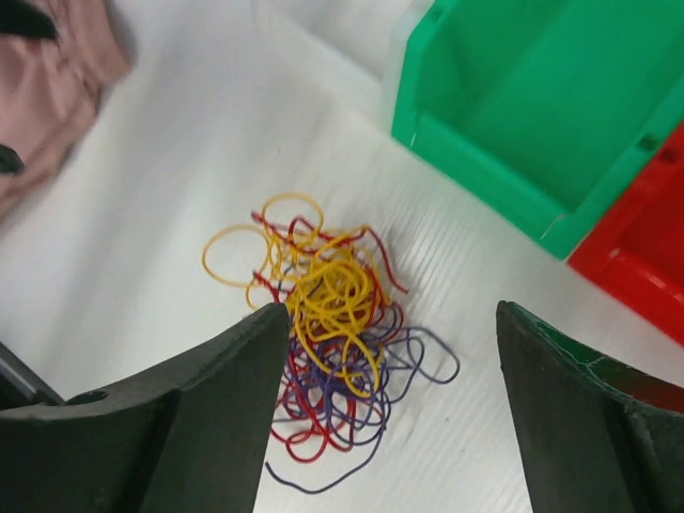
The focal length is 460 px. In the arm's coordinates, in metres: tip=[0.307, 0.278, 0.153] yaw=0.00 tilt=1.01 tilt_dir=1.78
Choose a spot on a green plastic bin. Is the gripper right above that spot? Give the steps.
Green plastic bin: at (552, 86)
Going straight down, the gripper lands at: (461, 304)
Gap right in the picture ≈ 0.056 m
Gap up in the picture ≈ 0.129 m
Picture right, in the arm's axes = (cos(yaw), sin(yaw)) = (cos(0.00), sin(0.00)) = (1.000, 0.000)
Picture up, in the arm's axes = (-sin(yaw), cos(yaw)) = (0.000, 1.000)
Move = gap right × picture right + gap up × picture up = 0.056 × (1.000, 0.000) + 0.129 × (0.000, 1.000) = (0.056, 0.129) m
Target = tip + move = (0.307, 0.278) + (0.056, 0.129) = (0.363, 0.407) m
Length of the move = √(0.056² + 0.129²) = 0.141 m
Lined up (within 0.02 m)? 0.141 ≥ 0.02, so no
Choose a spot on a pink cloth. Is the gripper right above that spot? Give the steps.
Pink cloth: at (24, 84)
Going straight down, the gripper lands at: (461, 304)
Gap right in the picture ≈ -0.329 m
Gap up in the picture ≈ 0.166 m
Picture right, in the arm's axes = (cos(yaw), sin(yaw)) = (cos(0.00), sin(0.00)) = (1.000, 0.000)
Picture up, in the arm's axes = (-sin(yaw), cos(yaw)) = (0.000, 1.000)
Move = gap right × picture right + gap up × picture up = -0.329 × (1.000, 0.000) + 0.166 × (0.000, 1.000) = (-0.329, 0.166) m
Target = tip + move = (0.307, 0.278) + (-0.329, 0.166) = (-0.022, 0.444) m
Length of the move = √((-0.329)² + 0.166²) = 0.369 m
Lined up (within 0.02 m)? 0.369 ≥ 0.02, so no
